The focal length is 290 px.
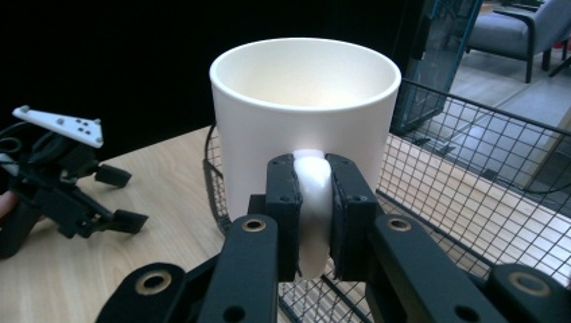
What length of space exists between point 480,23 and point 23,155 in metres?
2.941

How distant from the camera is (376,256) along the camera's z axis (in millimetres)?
71

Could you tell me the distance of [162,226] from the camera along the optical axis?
1.161 ft

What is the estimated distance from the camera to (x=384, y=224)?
6.9 cm

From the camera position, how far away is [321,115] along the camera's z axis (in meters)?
0.088

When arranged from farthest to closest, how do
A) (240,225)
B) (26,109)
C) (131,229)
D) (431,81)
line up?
1. (431,81)
2. (131,229)
3. (26,109)
4. (240,225)

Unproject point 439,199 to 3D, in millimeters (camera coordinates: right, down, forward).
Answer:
(210, 53, 396)

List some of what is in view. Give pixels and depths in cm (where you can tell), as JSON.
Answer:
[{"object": "wire basket", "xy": [465, 182]}, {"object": "desk", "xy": [86, 268], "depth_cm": 30.8}, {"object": "white mug", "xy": [303, 115], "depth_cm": 8.7}]

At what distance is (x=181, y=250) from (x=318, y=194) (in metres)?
0.289

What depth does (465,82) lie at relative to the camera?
7.841 feet

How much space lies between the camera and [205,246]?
33.2 cm

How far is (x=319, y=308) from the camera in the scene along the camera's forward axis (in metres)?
0.275

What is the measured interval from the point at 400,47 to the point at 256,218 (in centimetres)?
141.2

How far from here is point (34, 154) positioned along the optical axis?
275mm

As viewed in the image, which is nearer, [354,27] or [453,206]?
[453,206]

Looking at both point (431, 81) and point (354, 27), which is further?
point (431, 81)

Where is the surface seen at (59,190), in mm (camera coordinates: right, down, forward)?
(-218, 28, 281)

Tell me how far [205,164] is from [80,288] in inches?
6.88
